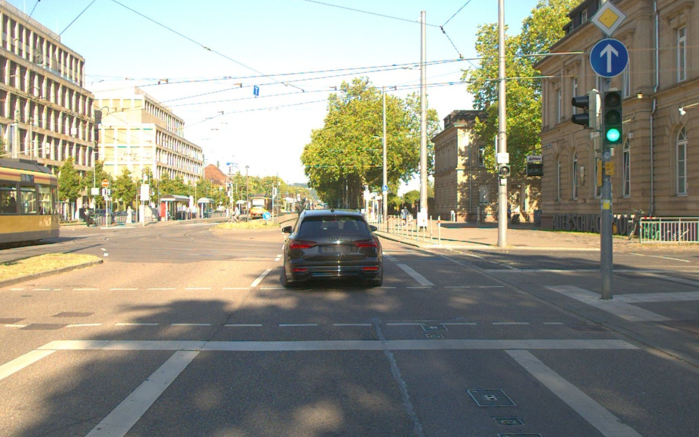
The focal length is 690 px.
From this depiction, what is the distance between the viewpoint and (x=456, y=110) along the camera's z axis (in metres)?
79.2

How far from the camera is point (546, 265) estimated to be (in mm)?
16926

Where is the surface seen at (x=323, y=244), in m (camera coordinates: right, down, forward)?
(-0.45, 0.43, 12.04)

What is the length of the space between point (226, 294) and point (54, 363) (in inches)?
208

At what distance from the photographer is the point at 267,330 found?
28.2 feet

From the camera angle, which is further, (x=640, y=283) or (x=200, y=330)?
(x=640, y=283)

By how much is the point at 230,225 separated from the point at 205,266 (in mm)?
34546

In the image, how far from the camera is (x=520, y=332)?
27.5 ft

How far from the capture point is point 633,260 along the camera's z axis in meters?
18.0

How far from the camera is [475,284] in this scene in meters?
13.3

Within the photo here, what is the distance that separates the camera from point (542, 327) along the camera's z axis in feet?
28.6

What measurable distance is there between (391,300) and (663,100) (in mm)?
22694

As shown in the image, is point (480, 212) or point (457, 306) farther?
point (480, 212)

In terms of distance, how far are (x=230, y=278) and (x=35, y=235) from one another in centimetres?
1804

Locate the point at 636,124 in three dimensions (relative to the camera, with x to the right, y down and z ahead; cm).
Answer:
(1270, -396, 3061)

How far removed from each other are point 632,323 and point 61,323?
24.5 ft

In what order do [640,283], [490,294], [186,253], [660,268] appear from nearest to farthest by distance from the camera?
1. [490,294]
2. [640,283]
3. [660,268]
4. [186,253]

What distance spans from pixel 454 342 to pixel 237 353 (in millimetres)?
2395

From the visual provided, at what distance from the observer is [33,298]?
38.8 feet

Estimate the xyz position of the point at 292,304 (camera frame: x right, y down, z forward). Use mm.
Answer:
(-888, 1274, 10895)

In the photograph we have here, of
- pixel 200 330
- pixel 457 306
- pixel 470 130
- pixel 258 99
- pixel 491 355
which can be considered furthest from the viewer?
pixel 470 130

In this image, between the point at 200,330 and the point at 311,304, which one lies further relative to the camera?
the point at 311,304

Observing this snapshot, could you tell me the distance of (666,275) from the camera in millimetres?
14081
